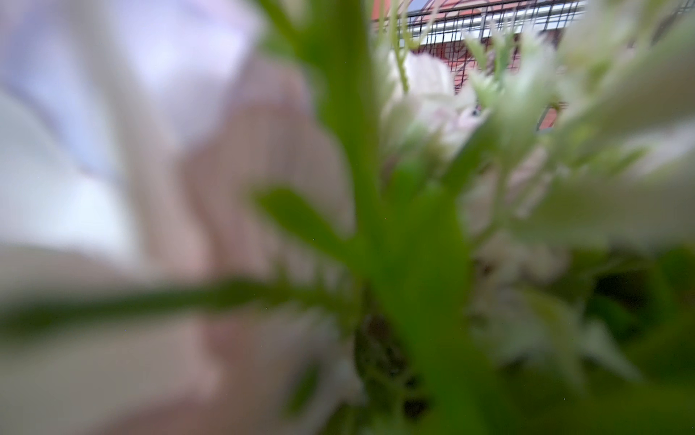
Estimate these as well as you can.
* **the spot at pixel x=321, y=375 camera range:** 7.4 cm
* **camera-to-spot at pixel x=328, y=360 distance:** 7.6 cm
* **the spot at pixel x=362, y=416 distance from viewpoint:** 6.2 cm
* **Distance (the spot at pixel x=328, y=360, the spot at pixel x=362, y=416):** 1.7 cm
